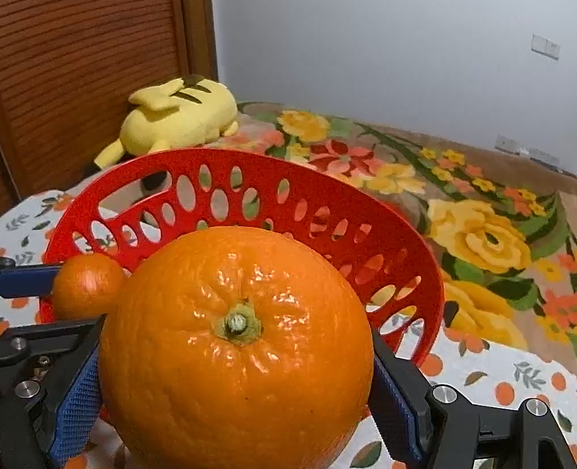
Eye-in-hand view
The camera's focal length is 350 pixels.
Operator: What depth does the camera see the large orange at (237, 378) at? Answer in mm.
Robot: 59
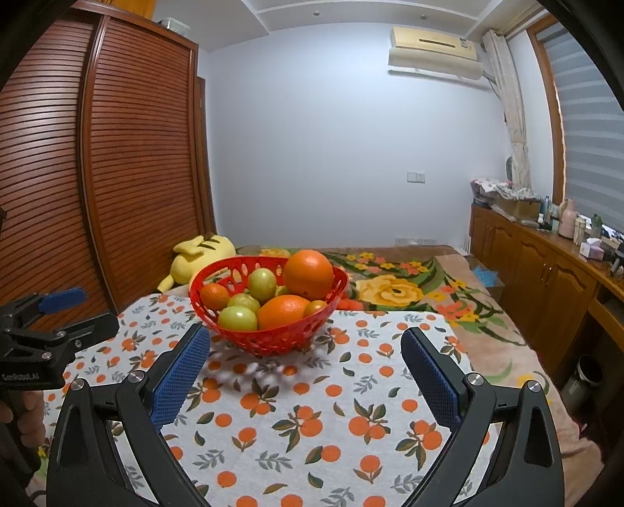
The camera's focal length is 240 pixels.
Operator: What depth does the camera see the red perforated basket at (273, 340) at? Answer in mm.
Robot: 278
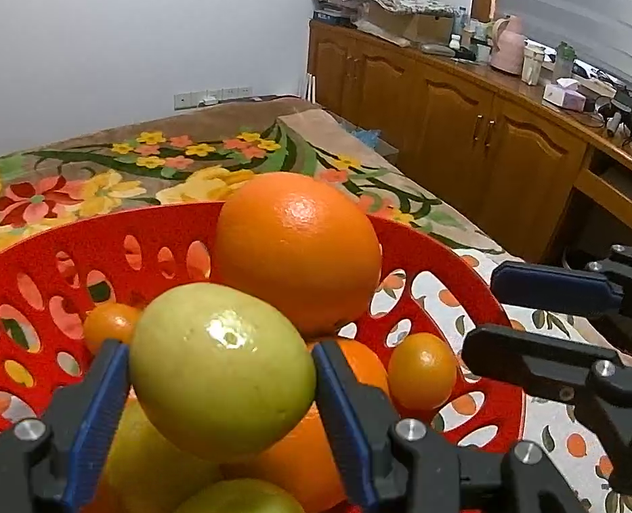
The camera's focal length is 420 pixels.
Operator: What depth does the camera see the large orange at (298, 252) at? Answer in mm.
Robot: 175
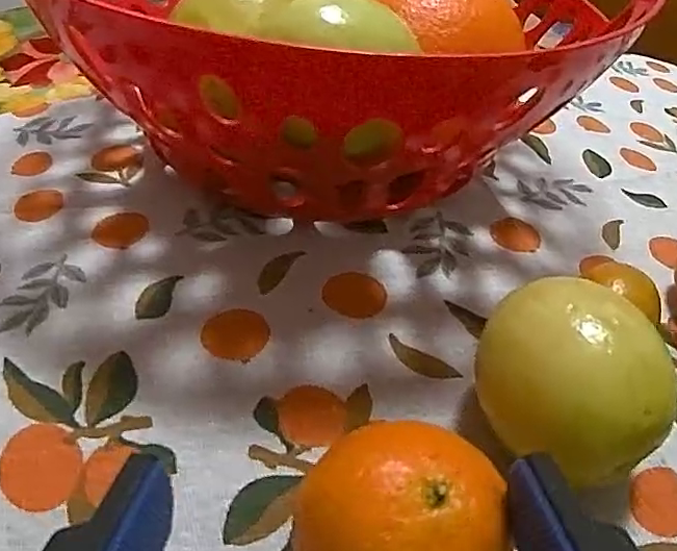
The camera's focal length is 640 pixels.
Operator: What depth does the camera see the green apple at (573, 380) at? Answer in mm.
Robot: 134
